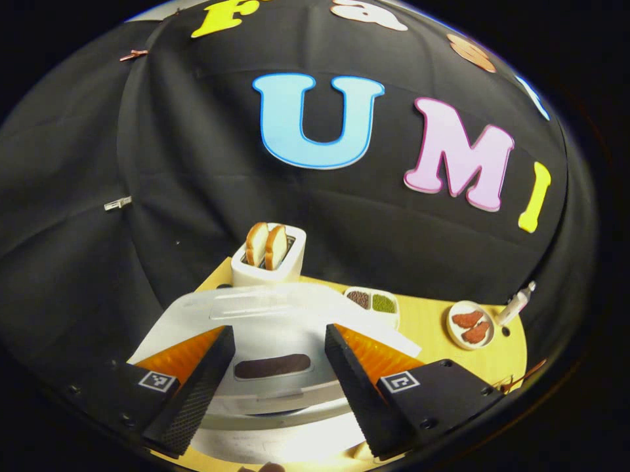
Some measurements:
Question: Say the depth of point (361,209). Report lengths in inches. A rough figure will do.
Answer: Point (361,209) is at a depth of 22 inches.

Question: Say the depth of point (174,219). Report lengths in inches. A rough figure will do.
Answer: Point (174,219) is at a depth of 24 inches.

Question: Say the depth of point (277,168). Report lengths in inches. A rough figure will do.
Answer: Point (277,168) is at a depth of 21 inches.

Question: Say the depth of point (175,231). Report lengths in inches. A rough figure will do.
Answer: Point (175,231) is at a depth of 25 inches.

Question: Say the depth of point (354,133). Report lengths in inches. A rough figure will do.
Answer: Point (354,133) is at a depth of 19 inches.

